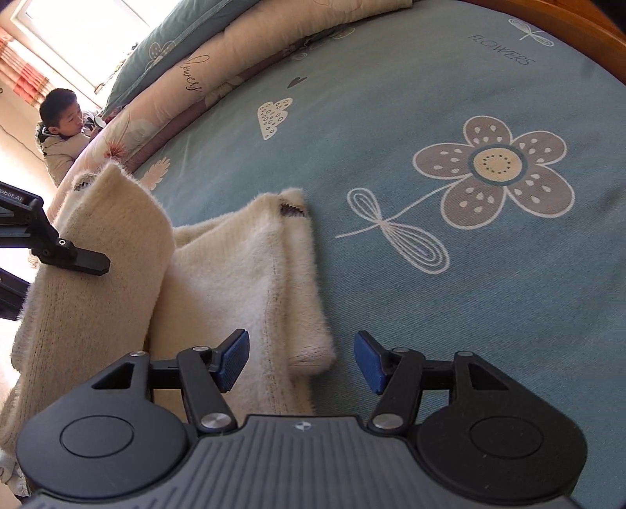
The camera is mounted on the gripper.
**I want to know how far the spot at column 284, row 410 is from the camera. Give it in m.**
0.166 m

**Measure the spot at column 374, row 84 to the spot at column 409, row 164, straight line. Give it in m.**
0.182 m

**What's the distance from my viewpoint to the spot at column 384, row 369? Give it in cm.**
9.2 cm

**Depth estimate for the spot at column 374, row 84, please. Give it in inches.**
13.5 in

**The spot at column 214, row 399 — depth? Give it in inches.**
2.6 in

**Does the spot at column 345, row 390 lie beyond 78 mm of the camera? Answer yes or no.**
yes

